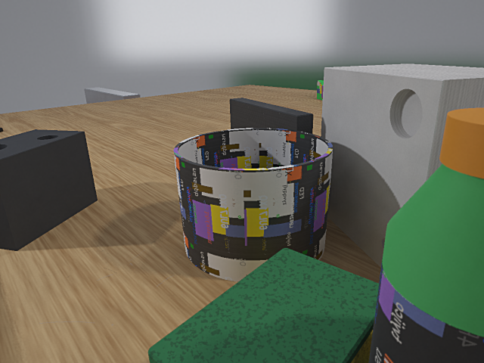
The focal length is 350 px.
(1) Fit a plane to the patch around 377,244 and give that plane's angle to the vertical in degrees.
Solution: about 0°
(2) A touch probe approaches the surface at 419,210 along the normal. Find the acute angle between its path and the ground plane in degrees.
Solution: about 29°
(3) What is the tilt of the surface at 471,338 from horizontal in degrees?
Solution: about 90°
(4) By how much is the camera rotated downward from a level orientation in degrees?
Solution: about 21°
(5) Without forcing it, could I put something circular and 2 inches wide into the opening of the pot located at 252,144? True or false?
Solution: true
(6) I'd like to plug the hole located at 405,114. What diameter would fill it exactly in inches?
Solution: about 1 inch
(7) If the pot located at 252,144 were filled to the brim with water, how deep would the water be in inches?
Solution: about 3 inches
